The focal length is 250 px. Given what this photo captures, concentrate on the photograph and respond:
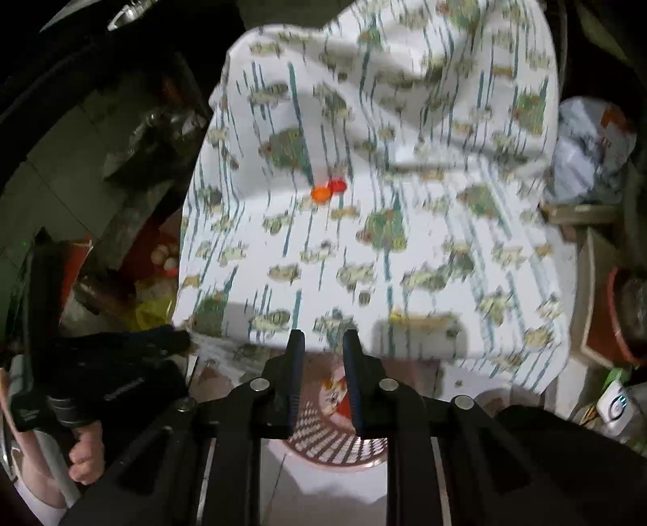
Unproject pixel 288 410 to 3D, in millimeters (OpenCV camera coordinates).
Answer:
(-11, 44, 70)

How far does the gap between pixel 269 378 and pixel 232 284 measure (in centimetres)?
26.4

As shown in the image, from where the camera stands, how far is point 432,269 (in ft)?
0.880

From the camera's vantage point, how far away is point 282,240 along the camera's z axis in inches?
13.52

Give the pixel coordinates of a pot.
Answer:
[618,324]

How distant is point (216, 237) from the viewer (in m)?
0.381

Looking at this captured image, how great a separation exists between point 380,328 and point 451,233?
0.511 feet

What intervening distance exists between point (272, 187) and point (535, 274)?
407mm

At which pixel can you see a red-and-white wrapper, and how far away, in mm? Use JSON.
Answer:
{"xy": [335, 394], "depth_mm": 503}

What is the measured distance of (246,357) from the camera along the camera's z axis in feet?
1.410

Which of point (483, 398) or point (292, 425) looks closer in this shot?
point (292, 425)

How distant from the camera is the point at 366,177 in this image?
0.372 m

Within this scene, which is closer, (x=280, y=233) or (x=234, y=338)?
(x=234, y=338)

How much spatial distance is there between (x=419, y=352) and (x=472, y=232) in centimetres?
17.3

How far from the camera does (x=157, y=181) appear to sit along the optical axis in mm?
578

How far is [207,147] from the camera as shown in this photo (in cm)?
33.0

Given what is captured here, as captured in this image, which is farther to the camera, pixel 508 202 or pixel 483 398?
pixel 483 398

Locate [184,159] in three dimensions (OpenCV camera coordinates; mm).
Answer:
(-333, -269, 482)

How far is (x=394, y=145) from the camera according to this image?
32.3cm
